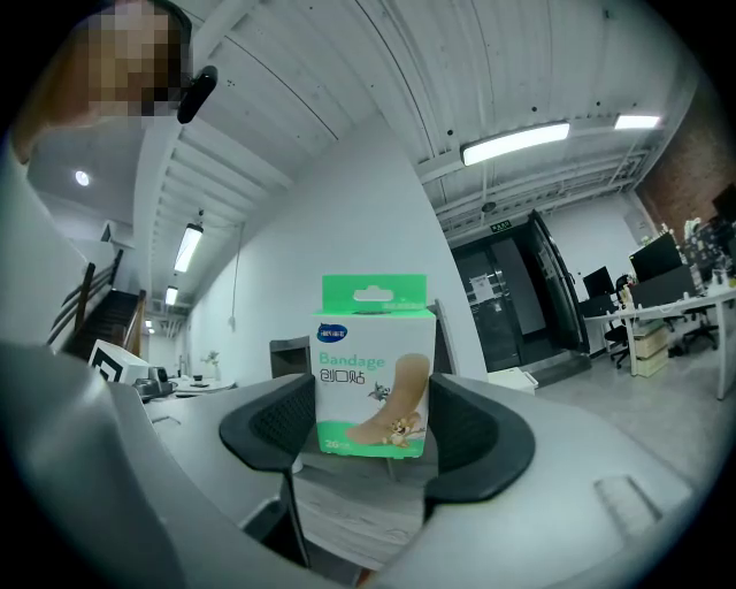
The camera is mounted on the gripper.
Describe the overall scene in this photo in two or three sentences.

A wide fisheye view shows a bright indoor workspace with white walls, ceiling light fixtures, desks with monitors, and a staircase on the left. In the foreground, a gripper with two dark jaws is around a packaged item. A dark-framed doorway stands open in the background.

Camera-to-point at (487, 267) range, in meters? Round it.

About 2.8 m

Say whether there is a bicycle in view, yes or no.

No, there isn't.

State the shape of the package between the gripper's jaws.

It is a rectangular box with a hanging tab on top.

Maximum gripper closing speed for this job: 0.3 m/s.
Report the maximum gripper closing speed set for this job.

0.3 m/s

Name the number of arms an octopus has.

Eight arms

